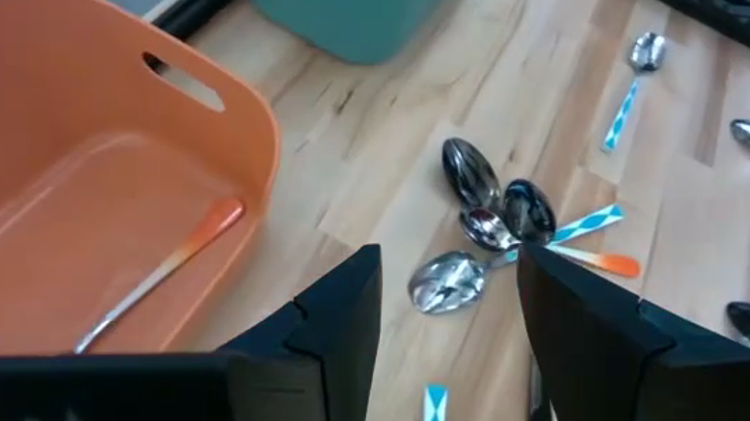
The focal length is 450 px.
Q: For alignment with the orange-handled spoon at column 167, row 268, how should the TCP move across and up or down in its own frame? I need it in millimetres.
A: The gripper should go 174 millimetres to the left and 100 millimetres down.
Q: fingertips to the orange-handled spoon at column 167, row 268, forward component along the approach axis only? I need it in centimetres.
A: Around 16.8 centimetres forward.
